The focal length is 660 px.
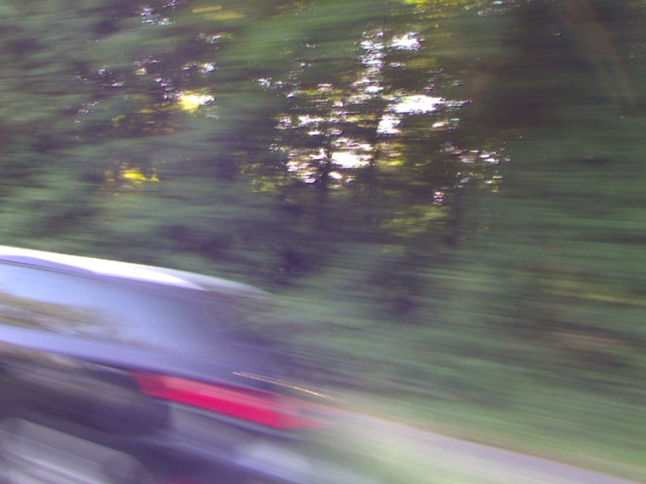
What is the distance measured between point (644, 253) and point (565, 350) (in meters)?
1.62

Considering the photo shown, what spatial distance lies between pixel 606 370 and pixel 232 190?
291 inches

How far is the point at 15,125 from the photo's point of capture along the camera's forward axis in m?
14.2

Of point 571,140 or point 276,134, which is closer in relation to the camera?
point 571,140

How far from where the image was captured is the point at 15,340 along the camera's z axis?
3.41 meters

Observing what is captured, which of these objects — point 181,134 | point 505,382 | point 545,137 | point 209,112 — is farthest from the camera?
point 181,134

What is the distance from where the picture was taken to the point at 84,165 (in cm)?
1388

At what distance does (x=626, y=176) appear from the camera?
30.3 ft

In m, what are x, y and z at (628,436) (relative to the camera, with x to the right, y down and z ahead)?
(3.48, 2.19, 8.43)

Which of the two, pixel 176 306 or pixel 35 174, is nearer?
pixel 176 306

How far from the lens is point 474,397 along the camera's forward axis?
9.28 metres

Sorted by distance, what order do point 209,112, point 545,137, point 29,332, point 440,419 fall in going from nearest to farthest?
1. point 29,332
2. point 440,419
3. point 545,137
4. point 209,112

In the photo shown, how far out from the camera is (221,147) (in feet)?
44.8

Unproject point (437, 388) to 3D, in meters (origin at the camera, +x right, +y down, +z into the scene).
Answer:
(1.48, 1.89, 9.23)

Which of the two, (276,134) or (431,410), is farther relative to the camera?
(276,134)

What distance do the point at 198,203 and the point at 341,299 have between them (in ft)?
11.2

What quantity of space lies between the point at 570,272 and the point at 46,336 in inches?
318

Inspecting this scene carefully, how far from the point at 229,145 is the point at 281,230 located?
2.01 m

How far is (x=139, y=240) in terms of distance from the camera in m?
12.1

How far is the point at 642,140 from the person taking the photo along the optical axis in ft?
30.4

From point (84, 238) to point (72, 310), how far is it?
10.1 m

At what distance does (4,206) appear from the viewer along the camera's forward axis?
14.3 m

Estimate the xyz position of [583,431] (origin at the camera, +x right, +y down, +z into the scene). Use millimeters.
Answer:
(3044, 2193, 8556)
